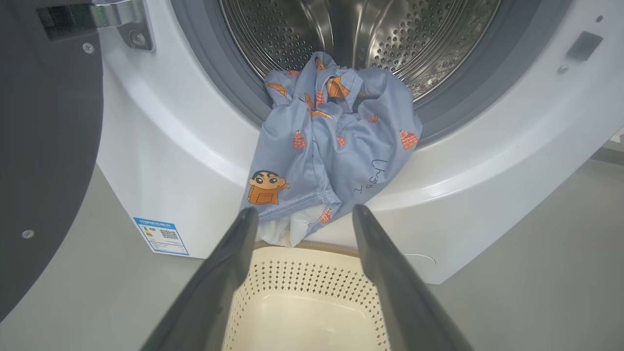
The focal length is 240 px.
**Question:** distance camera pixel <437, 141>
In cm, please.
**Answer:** 25.6 cm.

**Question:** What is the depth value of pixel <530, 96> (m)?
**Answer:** 0.216 m.

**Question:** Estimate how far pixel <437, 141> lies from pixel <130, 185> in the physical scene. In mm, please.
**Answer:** 370 mm.

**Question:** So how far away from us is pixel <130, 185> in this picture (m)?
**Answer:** 0.294 m.

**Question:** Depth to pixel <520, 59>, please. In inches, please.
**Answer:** 7.6 in.

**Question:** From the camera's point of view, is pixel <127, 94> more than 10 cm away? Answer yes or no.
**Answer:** Yes.

